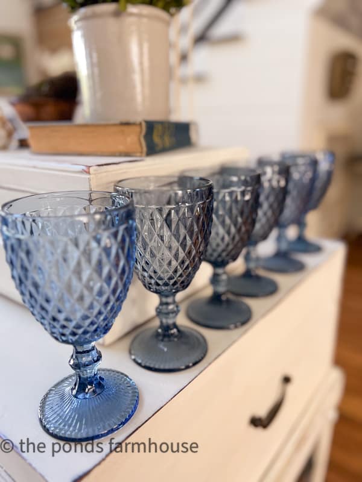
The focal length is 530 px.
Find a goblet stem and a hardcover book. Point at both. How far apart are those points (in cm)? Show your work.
Goblet stem: pixel (86, 371), depth ≈ 41.6 cm
Hardcover book: pixel (111, 137), depth ≈ 53.4 cm
Offset in the image plane ≈ 20.9 cm
Depth offset = 53.4 - 41.6 = 11.8 cm
Straight-line distance = √(offset in the image plane² + depth offset²) = √(20.9² + 11.8²) = 24.0 cm
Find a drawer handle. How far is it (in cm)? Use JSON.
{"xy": [273, 409], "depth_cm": 57.4}
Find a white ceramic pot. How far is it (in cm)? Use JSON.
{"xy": [123, 62], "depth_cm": 55.9}
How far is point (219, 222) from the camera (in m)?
0.494
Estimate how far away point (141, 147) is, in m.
0.534
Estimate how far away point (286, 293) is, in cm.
60.9
